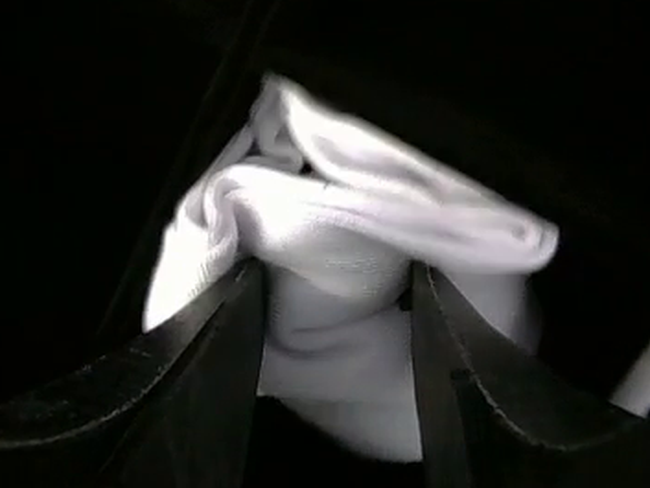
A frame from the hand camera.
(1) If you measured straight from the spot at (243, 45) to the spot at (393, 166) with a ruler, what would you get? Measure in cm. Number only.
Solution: 3.2
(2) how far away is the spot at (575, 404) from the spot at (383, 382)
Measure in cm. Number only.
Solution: 6.5
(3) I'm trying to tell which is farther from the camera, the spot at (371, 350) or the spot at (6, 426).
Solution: spot at (371, 350)
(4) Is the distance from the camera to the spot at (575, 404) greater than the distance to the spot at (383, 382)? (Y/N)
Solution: N
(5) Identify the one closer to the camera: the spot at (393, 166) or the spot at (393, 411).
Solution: spot at (393, 166)
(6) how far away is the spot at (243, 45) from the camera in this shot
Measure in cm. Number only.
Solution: 11.9
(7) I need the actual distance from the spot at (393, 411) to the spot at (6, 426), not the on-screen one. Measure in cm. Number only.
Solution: 8.6
